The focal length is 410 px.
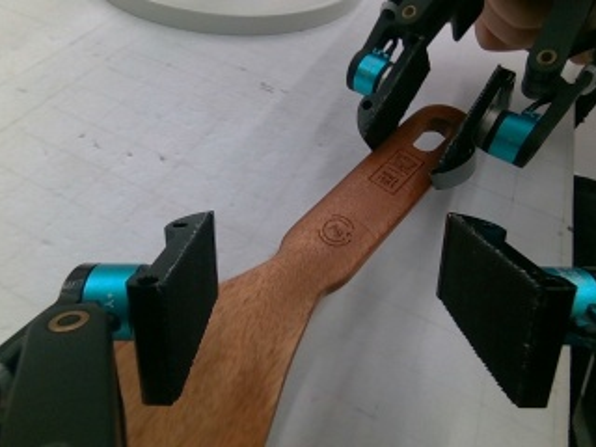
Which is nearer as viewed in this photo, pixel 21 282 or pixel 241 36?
pixel 21 282

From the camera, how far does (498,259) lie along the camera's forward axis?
0.253 ft

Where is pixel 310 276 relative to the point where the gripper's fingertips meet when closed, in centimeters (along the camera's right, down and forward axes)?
(-0.4, 0.8, 0.1)

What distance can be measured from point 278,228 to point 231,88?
0.094m

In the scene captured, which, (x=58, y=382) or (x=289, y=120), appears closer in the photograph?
(x=58, y=382)

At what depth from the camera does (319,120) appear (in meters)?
0.209

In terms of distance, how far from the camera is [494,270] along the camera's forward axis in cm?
7.8

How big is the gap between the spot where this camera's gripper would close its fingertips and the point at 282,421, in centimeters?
5.5

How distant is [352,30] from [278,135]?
118 millimetres

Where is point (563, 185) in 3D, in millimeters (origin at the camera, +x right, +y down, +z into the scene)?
(132, -19, 202)

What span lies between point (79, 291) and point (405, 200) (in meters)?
0.103

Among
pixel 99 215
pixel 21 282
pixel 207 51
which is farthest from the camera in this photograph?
pixel 207 51

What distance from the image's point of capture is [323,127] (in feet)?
0.675

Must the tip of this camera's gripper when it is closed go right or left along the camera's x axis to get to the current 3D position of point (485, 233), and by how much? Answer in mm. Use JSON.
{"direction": "right", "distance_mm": 32}

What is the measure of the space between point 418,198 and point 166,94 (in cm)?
14.0

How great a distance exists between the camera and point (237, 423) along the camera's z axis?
94 millimetres

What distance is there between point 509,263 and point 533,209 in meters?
0.136

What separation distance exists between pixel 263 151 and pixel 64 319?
13.7 centimetres

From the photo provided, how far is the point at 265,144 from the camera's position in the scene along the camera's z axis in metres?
0.193

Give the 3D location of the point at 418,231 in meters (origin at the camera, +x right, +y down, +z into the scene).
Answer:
(0.051, 0.004, 0.173)

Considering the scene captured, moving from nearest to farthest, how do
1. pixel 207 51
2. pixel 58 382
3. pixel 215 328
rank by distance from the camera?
pixel 58 382
pixel 215 328
pixel 207 51

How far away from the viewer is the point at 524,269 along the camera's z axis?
0.071 meters

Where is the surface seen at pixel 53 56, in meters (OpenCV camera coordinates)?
(-0.132, -0.090, 0.214)

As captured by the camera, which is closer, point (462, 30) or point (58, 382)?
point (58, 382)

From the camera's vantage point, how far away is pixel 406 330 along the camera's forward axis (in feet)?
0.477

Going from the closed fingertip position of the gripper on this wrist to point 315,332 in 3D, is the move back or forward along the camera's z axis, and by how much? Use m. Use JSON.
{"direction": "forward", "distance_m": 0.027}

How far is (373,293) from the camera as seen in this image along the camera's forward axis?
0.501 ft
